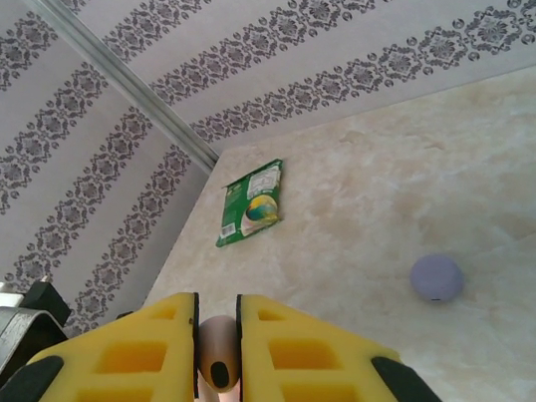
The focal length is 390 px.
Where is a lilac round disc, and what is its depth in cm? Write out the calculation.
Position in the image: (436, 277)
Opposite edges: (436, 253), (436, 300)
Span in the image = 300 - 253 = 47 px
Real span ~ 4.9 cm
Depth = focal length * real span / span in the image = 390 * 4.9 / 47 = 40.7 cm
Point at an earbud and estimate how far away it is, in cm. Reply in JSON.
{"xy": [219, 362], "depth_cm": 8.4}
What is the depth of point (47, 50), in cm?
77.7
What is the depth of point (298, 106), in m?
0.74
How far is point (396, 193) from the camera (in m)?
0.53
